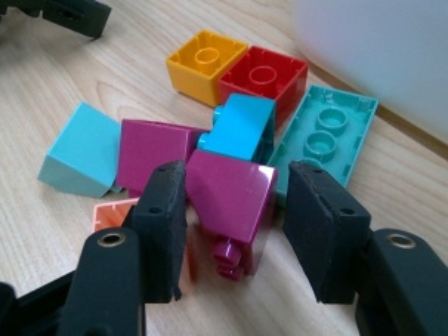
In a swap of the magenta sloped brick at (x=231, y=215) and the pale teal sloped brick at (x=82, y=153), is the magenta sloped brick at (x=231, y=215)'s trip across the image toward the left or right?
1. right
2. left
2. left
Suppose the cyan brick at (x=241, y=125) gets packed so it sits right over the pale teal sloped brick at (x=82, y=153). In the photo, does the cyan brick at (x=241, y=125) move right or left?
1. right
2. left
2. left
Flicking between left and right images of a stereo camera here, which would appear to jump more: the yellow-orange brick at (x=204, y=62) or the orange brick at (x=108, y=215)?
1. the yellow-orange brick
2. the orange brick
2. the orange brick
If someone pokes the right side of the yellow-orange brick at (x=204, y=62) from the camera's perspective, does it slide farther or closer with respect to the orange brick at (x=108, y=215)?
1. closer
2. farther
1. closer
